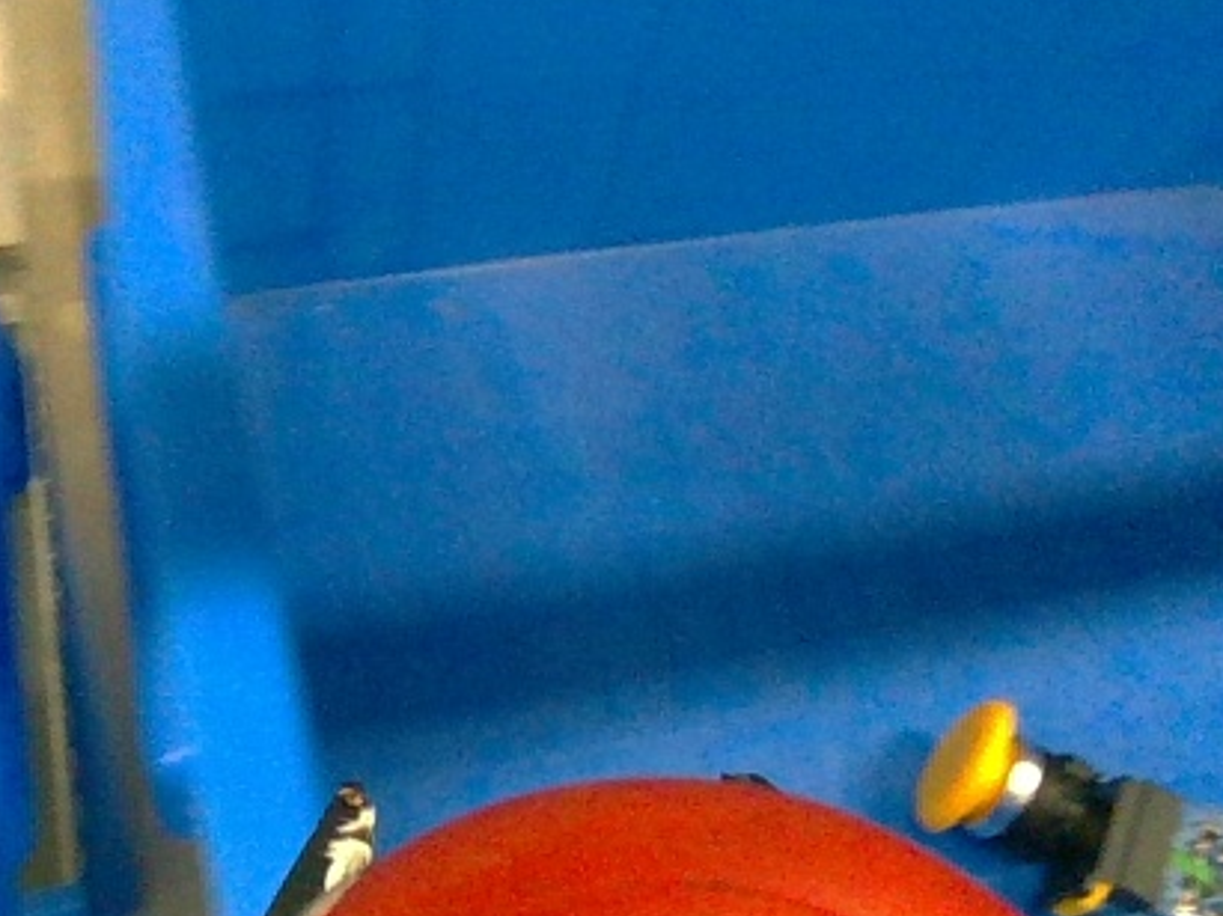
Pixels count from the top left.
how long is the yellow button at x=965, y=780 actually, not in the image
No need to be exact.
Approximately 0.04 m.
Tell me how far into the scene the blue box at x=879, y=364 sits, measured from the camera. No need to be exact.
Looks like 0.40 m.
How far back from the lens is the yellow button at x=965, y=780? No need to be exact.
The depth is 0.31 m.
